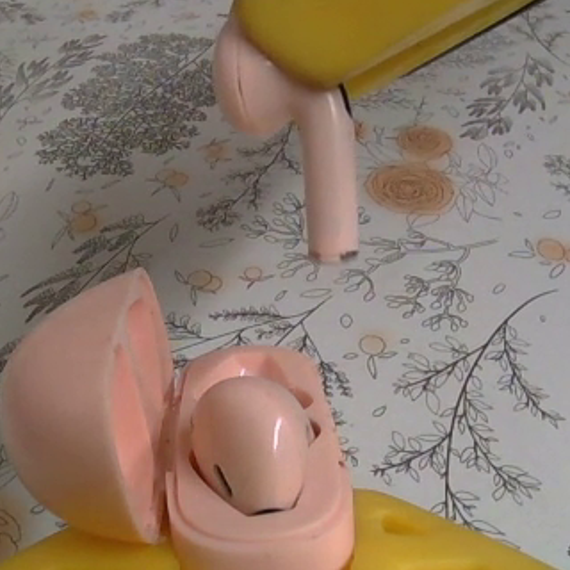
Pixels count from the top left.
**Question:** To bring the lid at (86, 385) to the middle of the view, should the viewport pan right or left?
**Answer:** Left

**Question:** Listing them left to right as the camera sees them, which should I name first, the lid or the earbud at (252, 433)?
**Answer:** The lid

